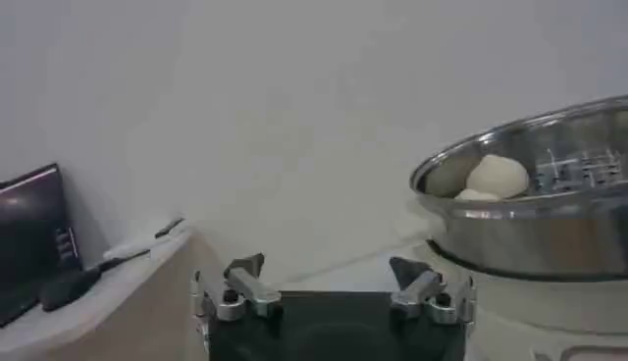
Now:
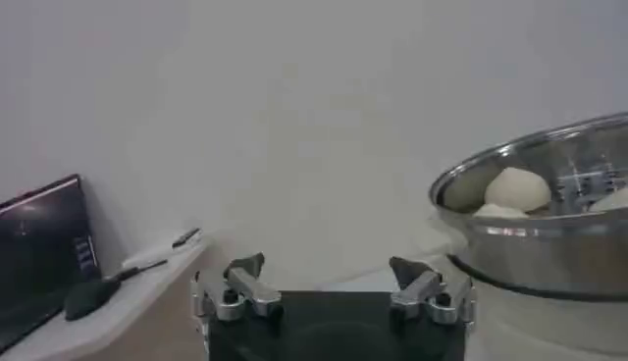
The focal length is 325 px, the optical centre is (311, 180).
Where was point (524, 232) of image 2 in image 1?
[500, 215]
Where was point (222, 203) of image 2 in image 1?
[206, 193]
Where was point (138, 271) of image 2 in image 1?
[119, 261]
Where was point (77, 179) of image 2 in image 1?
[55, 168]
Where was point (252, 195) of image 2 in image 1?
[237, 185]
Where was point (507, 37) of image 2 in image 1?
[491, 27]
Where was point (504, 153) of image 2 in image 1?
[485, 141]
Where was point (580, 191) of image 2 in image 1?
[557, 178]
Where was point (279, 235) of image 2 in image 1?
[264, 226]
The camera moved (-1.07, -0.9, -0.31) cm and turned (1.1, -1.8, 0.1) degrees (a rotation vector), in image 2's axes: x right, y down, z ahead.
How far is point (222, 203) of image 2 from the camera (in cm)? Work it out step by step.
Same point in image 1: (206, 193)
Lens distortion: small
Corrected for the turn = (206, 193) rotated by (-1.1, 1.8, -0.1) degrees = (217, 199)
Shift in x = 217 - 222 = -5 px, too small to triangulate
Depth ≈ 75.1 cm
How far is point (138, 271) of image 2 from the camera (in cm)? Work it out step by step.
Same point in image 1: (119, 261)
Lens distortion: small
Corrected for the turn = (119, 261) rotated by (-1.1, 1.8, -0.1) degrees = (132, 266)
Shift in x = 132 - 138 = -6 px, too small to triangulate
Depth ≈ 65.6 cm
